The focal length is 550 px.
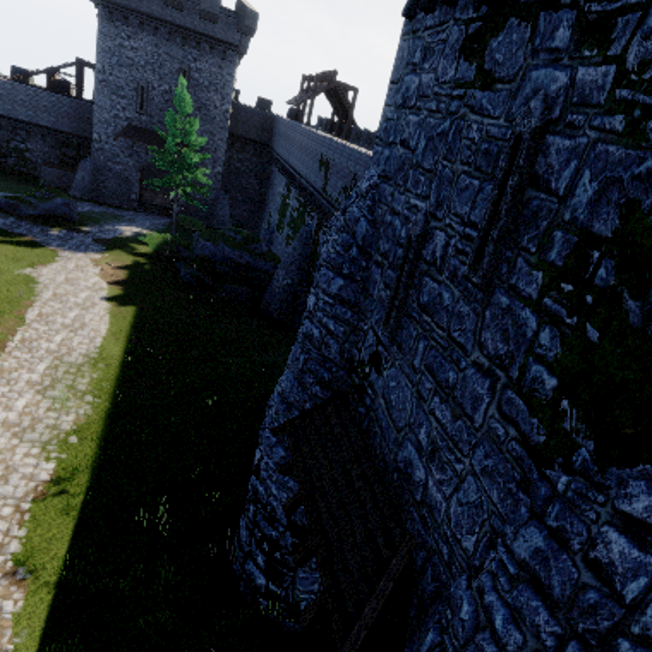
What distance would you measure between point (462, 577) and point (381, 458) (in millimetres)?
3190

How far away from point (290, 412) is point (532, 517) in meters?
8.28

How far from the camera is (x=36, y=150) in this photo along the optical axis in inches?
2062

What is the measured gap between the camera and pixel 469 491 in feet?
19.9

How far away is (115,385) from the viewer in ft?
70.8

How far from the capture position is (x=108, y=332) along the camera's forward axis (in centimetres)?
2612

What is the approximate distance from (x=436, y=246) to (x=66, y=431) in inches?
575

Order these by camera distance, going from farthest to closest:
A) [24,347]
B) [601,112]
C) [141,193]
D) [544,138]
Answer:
[141,193]
[24,347]
[544,138]
[601,112]

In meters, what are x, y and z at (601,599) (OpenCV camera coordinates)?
(2.16, 2.15, 3.81)

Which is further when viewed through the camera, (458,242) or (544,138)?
(458,242)

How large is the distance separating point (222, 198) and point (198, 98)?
771cm

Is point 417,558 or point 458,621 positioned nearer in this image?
point 458,621

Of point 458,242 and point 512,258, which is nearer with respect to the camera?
point 512,258

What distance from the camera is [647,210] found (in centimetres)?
426

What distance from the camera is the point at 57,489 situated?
15427mm

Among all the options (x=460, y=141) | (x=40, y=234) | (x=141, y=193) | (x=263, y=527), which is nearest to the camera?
(x=460, y=141)

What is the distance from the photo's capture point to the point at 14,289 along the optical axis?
27.8m

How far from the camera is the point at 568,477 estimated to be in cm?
443

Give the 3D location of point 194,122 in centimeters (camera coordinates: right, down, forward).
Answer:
(-882, -1399, 4317)

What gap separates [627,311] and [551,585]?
7.94ft

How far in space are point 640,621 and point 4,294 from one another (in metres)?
28.6

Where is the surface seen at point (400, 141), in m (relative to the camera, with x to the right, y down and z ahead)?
(1.43, -3.27, 10.41)

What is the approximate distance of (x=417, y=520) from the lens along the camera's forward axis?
7.19 meters
